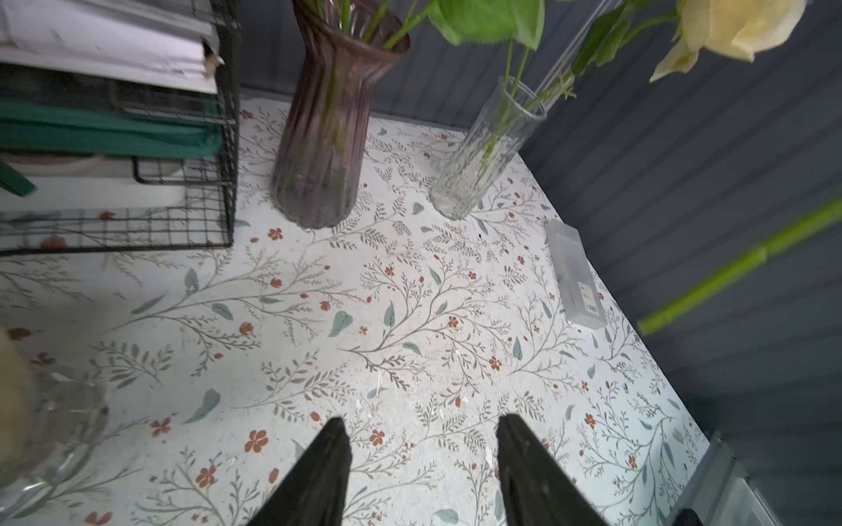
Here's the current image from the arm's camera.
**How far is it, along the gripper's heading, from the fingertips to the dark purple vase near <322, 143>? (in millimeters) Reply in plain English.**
Around 242 millimeters forward.

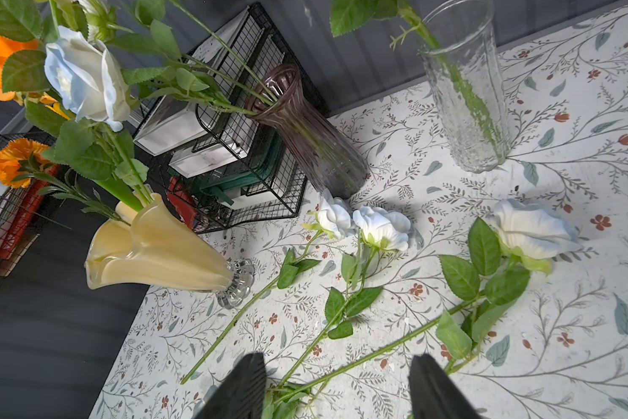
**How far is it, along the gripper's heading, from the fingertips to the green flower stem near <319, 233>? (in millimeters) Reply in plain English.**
Around 346 millimeters forward.

